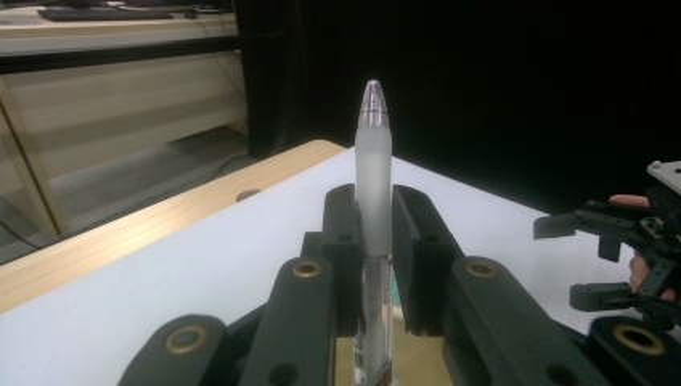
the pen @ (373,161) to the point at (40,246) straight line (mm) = 1593
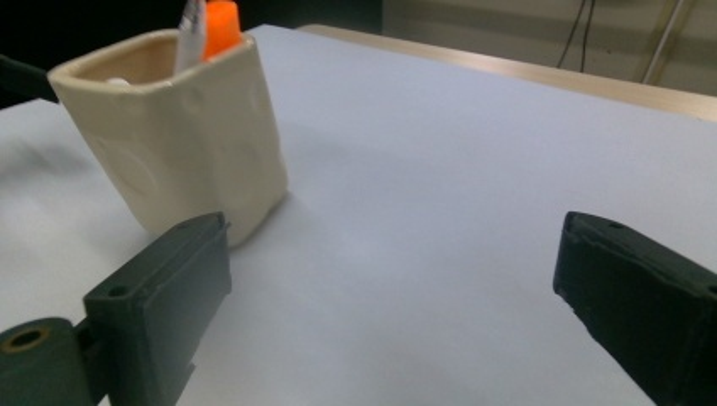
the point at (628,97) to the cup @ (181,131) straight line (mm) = 419
